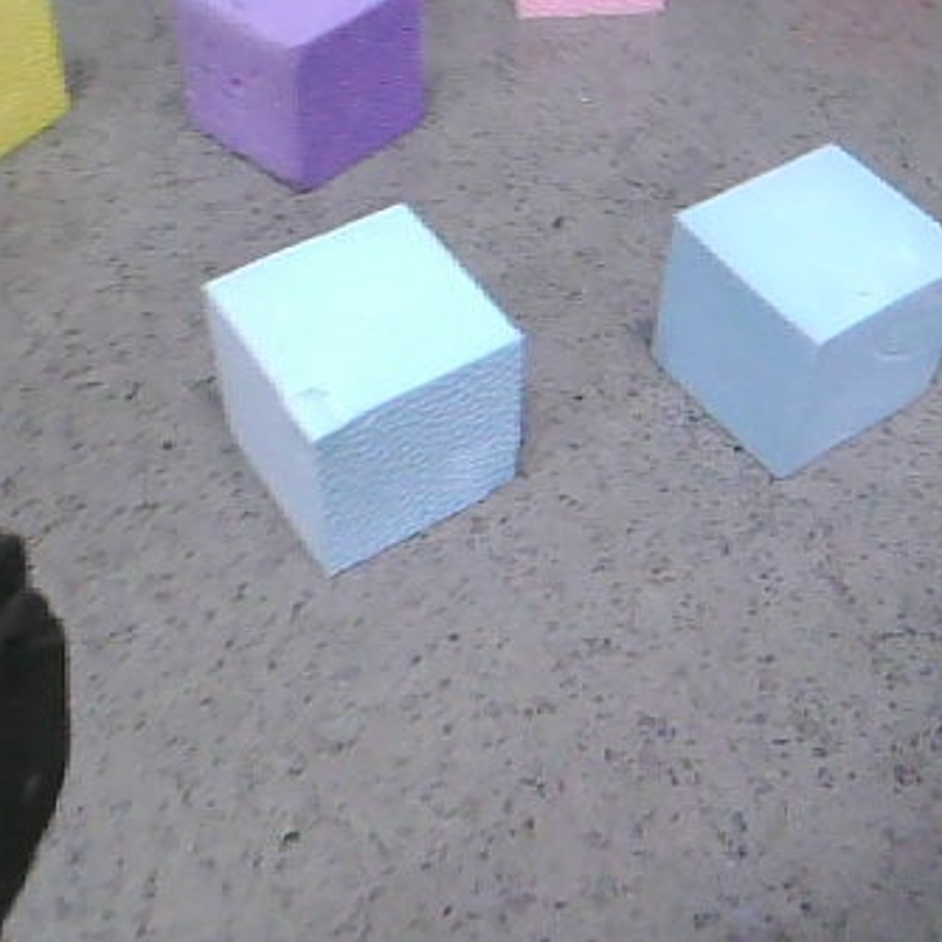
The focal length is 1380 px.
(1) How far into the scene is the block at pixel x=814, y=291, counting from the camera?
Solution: The block at pixel x=814, y=291 sits about 14.3 in away.
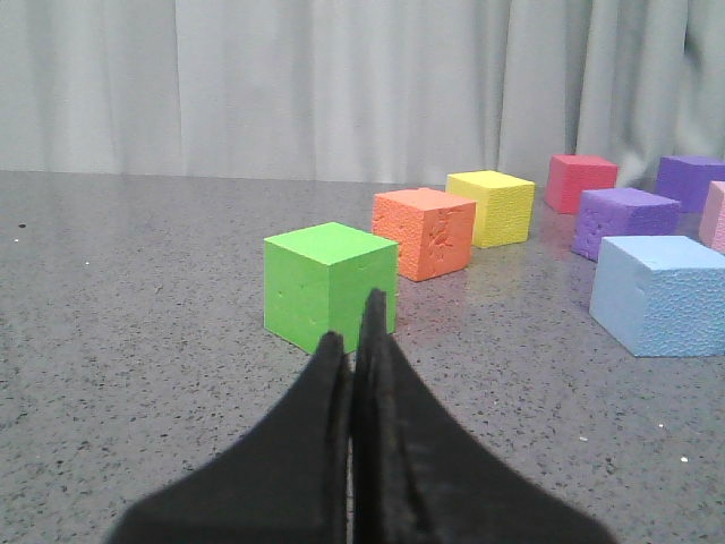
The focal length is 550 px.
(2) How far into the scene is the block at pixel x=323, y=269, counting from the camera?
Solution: The block at pixel x=323, y=269 sits about 12.1 in away.
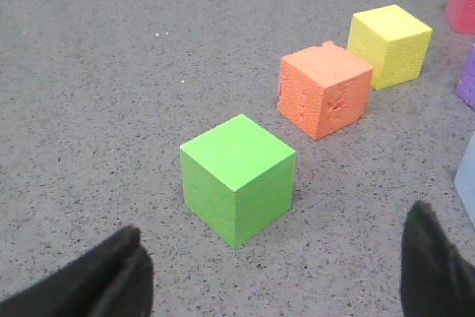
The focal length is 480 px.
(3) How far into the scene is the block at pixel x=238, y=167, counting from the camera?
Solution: The block at pixel x=238, y=167 sits about 13.0 in away.
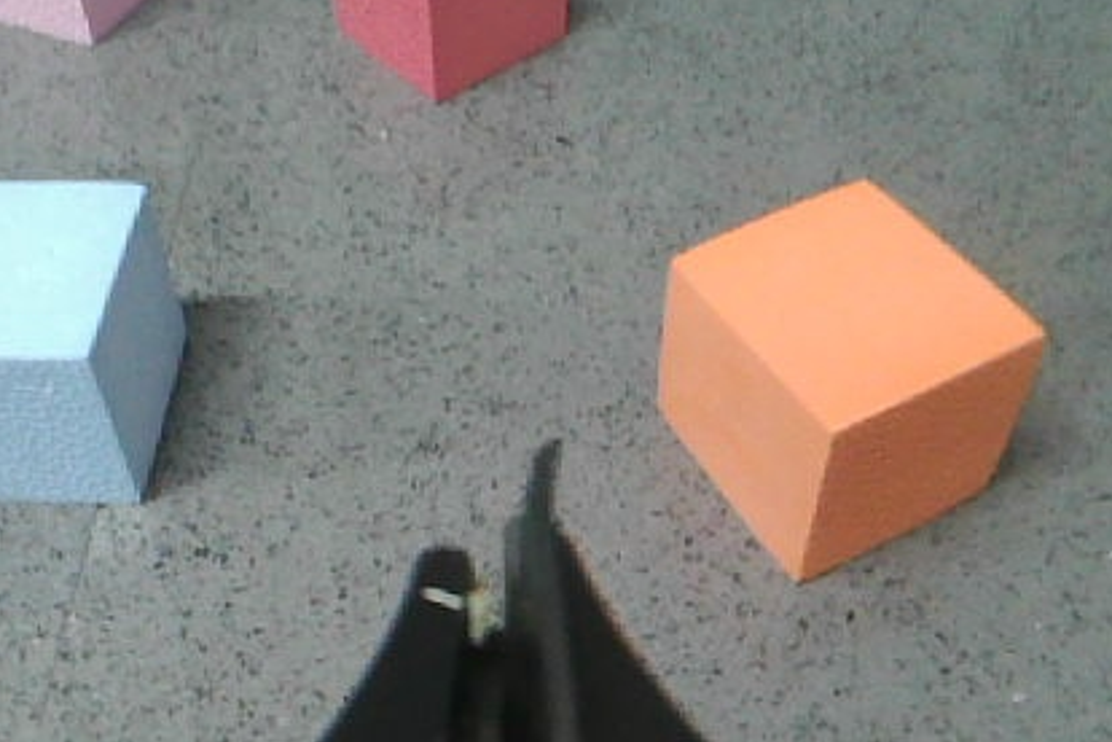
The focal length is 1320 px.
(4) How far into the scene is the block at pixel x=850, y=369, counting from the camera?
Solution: The block at pixel x=850, y=369 sits about 11.3 in away.
